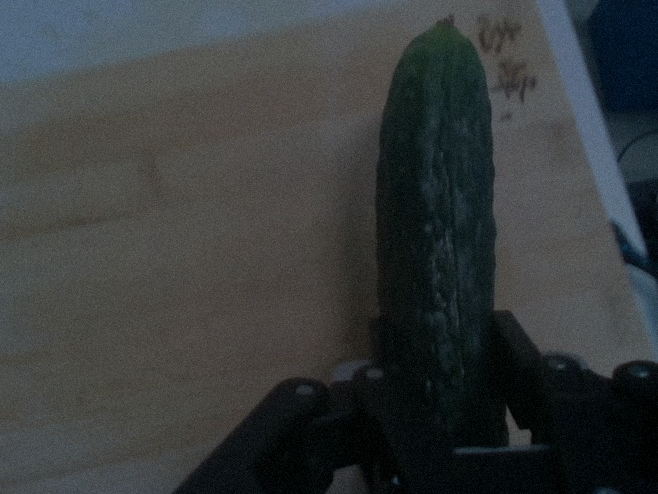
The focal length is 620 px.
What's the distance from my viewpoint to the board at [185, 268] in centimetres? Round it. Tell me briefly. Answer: Roughly 19 cm from the viewpoint.
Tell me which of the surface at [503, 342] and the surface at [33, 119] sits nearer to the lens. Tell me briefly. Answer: The surface at [503, 342].
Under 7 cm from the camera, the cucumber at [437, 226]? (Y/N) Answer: N
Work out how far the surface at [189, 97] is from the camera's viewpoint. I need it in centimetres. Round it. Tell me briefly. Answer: Somewhere near 21 cm.
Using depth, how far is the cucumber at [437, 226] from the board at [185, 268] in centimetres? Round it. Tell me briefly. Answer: Looks like 8 cm.
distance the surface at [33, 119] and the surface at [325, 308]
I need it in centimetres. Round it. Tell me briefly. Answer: Looks like 11 cm.
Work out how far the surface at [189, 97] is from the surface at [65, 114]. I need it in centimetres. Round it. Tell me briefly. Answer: Estimated: 4 cm.
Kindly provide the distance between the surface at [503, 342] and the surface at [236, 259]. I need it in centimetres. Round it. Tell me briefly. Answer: About 8 cm.
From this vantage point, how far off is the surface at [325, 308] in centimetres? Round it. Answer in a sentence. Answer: The surface at [325, 308] sits about 19 cm away.
